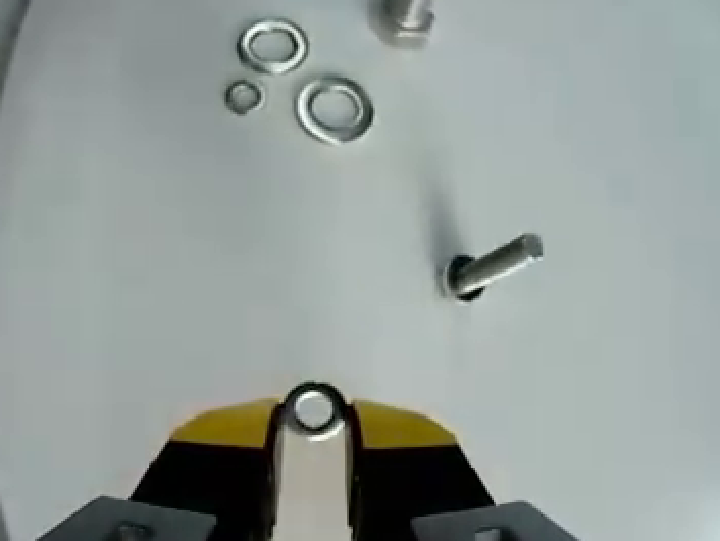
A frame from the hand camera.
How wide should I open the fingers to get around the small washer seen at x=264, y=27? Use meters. 0.035m
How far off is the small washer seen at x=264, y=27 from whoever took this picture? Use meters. 0.207m
